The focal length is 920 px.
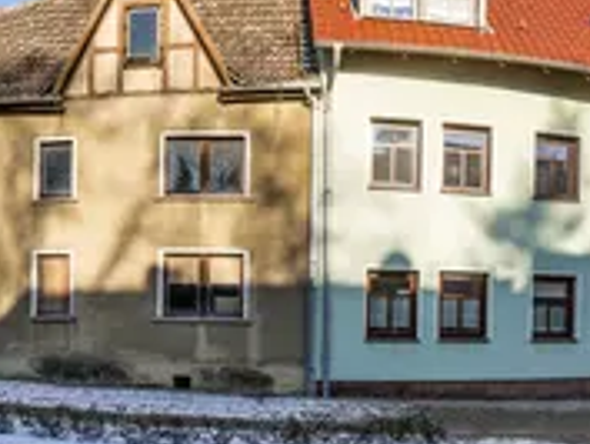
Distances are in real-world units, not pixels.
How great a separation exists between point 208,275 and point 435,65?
6.22m

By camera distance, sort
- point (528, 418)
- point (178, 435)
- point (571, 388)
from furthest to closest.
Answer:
point (571, 388), point (528, 418), point (178, 435)

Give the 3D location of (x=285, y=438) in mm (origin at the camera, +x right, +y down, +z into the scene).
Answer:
(-138, 3048, 13106)

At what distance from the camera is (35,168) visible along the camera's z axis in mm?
19497

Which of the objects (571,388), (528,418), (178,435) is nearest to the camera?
(178,435)

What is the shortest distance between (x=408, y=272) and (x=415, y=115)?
10.3 ft

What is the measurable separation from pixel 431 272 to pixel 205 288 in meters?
4.55

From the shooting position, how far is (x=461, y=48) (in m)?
18.0

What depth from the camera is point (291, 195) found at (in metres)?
18.0

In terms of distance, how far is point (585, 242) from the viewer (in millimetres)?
19643

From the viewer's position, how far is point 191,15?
60.9 ft

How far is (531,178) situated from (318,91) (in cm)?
493

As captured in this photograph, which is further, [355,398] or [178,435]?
[355,398]

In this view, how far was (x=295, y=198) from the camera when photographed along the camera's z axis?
18.0 m

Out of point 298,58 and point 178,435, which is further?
point 298,58

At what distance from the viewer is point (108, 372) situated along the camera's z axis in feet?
61.6

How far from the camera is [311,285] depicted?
58.4 ft

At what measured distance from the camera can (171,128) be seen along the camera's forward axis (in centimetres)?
1860

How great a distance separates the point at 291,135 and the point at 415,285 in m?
3.87

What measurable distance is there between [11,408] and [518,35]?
40.7ft

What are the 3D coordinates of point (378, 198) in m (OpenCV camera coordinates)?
(1.65, -0.48, 18.12)

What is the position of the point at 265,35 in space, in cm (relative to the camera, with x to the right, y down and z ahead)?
(-62, -389, 1891)
